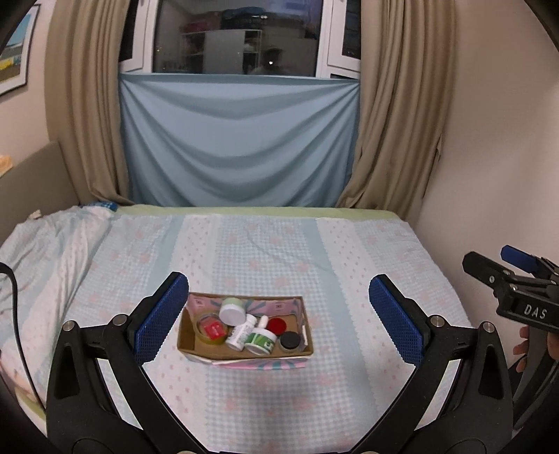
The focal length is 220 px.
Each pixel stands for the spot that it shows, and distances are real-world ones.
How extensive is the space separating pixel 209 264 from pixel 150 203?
0.687m

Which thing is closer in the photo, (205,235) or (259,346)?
(259,346)

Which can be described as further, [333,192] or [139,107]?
[333,192]

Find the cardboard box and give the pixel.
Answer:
(245, 353)

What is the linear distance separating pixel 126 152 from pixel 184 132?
0.389 meters

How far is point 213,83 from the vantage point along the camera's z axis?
0.838 meters

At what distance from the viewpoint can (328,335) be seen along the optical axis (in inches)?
21.98

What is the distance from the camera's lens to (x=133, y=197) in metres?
1.085

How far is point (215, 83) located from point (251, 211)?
65.4cm

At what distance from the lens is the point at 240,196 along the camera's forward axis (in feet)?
3.813

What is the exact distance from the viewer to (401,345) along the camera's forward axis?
0.224 ft

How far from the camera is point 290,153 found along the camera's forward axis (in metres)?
1.052

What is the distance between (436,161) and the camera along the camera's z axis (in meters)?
0.952

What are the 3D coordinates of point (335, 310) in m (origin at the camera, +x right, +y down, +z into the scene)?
(0.181, 0.296, 0.628)

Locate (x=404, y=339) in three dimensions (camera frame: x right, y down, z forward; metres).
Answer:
(0.051, 0.050, 0.067)

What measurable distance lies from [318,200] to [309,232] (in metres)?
0.352

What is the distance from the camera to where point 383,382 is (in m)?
0.414
